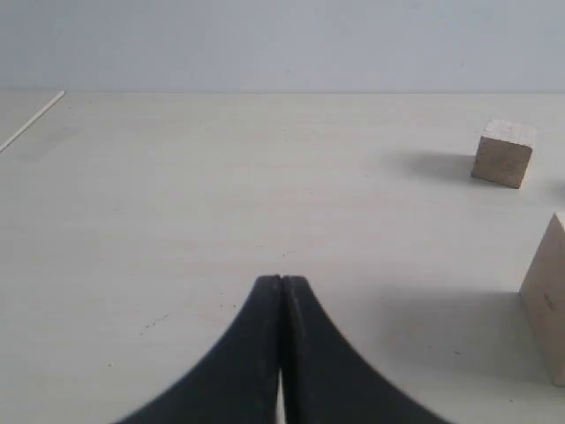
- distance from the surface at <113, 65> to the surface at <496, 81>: 57.4 centimetres
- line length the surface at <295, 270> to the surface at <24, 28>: 56.4 centimetres
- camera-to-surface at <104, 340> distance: 31.5 centimetres
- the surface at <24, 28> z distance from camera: 64.1 centimetres
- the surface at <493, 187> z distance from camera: 45.8 centimetres
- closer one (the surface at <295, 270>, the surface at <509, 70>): The surface at <295, 270>
